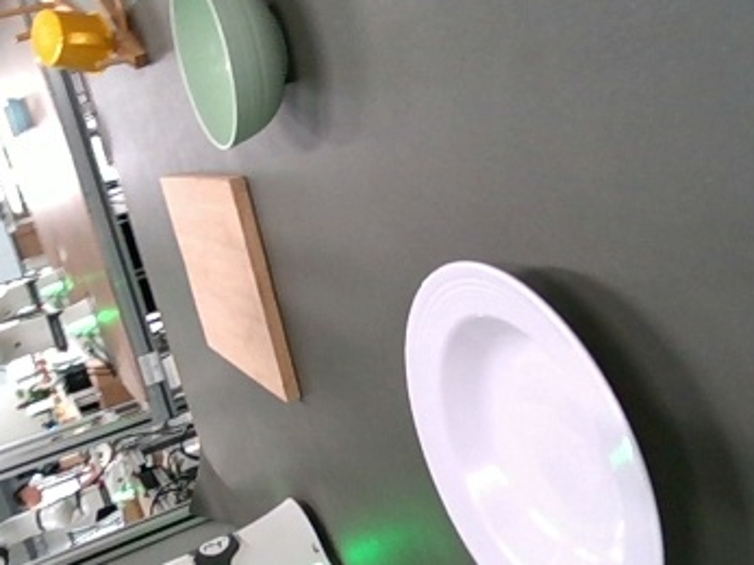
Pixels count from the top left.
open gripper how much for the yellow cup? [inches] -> 2.5 inches
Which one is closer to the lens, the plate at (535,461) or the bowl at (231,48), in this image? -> The plate
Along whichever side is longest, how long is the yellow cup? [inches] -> 3.7 inches
